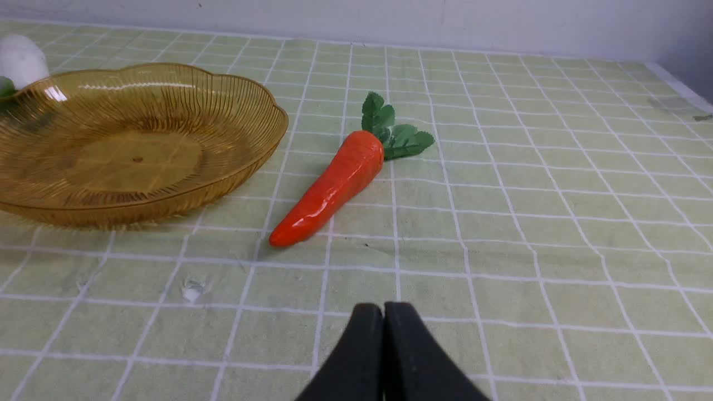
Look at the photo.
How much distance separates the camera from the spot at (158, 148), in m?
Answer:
~0.450 metres
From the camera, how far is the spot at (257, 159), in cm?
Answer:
~37.7 centimetres
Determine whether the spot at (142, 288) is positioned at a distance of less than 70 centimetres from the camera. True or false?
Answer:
true
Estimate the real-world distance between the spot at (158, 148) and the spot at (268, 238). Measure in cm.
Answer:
~16.3 centimetres
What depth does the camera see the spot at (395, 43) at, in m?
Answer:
~0.740 metres
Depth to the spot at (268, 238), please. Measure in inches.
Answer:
~14.2 inches
